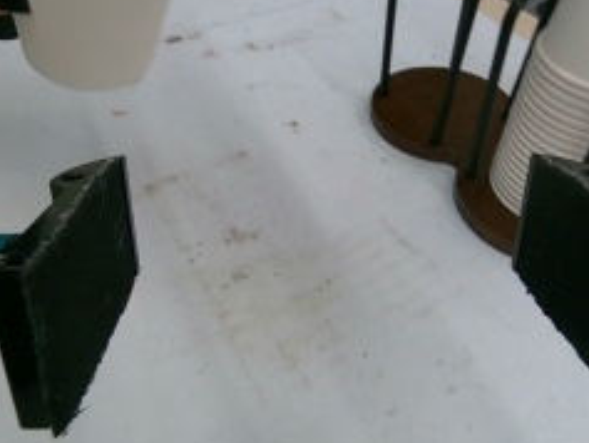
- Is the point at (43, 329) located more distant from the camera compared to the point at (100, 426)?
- nope
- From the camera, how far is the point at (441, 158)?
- Approximately 14.8in.
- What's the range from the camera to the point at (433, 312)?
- Estimated at 11.6in.
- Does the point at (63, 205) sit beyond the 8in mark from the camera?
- nope
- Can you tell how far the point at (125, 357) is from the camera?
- The depth is 10.8in.
